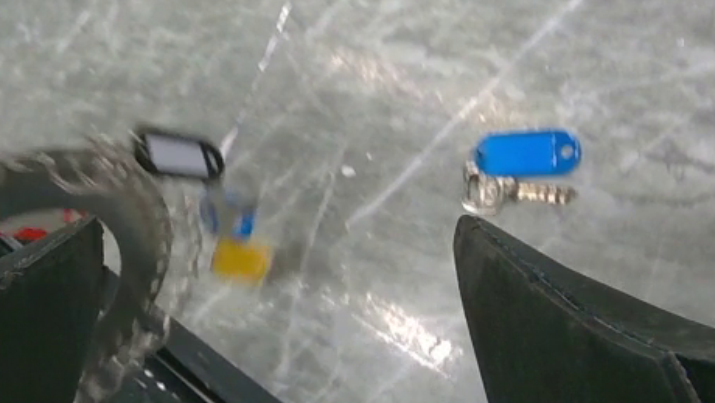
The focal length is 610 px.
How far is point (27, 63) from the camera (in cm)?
51.2
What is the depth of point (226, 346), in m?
0.368
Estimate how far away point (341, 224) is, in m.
0.343
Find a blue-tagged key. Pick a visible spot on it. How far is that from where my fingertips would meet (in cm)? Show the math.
Where the fingertips would meet: pixel (277, 232), depth ≈ 14.9 cm
Blue-tagged key: pixel (530, 151), depth ≈ 29.3 cm
Ahead = object depth − fingertip depth = 29.3 − 14.9 = 14.4 cm
Right of the fingertips ≈ 11.7 cm
Down from the fingertips ≈ -2.1 cm
Straight-line distance = √(ahead² + right² + down²) = √(14.4² + 11.7² + (-2.1)²) = 18.7 cm
